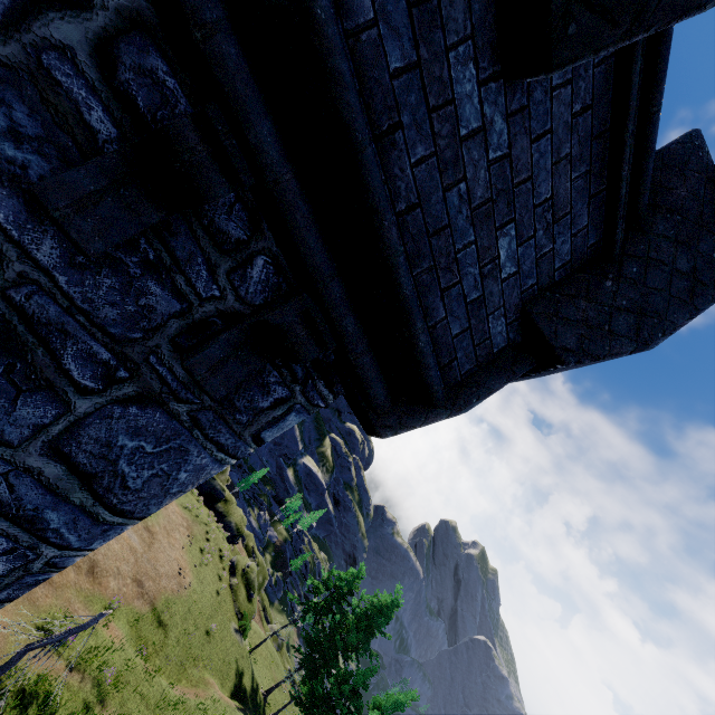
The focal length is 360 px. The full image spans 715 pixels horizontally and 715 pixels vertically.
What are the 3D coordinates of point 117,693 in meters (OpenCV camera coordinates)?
(-10.97, 15.36, 16.36)

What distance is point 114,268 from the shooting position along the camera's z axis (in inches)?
72.9

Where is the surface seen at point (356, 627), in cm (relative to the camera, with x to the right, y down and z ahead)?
(-5, 2312, 3064)

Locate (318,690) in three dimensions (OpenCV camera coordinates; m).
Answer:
(-2.63, 22.77, 24.41)

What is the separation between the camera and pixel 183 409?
2.37 meters

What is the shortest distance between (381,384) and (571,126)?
1.90m

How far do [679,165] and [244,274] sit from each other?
3530 millimetres

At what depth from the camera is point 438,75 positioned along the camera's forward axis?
1.62 meters

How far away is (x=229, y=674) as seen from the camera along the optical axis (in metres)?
26.5

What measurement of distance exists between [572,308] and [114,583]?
2747cm

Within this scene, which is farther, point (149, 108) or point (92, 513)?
point (92, 513)

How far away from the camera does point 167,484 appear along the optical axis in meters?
2.59

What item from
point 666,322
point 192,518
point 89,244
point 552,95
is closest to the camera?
point 89,244

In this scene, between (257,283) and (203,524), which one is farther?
(203,524)

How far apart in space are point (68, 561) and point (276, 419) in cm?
182

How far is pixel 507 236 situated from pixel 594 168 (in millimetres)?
734

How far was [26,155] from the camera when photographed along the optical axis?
1.53 meters

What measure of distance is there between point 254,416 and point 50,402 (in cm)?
116

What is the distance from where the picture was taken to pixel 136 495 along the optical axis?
2.52 meters

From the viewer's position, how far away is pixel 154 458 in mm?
2447

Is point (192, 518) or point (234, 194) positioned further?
point (192, 518)

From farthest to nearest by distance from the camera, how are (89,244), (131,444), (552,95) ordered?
(131,444), (552,95), (89,244)

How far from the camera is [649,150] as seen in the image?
2.44 metres
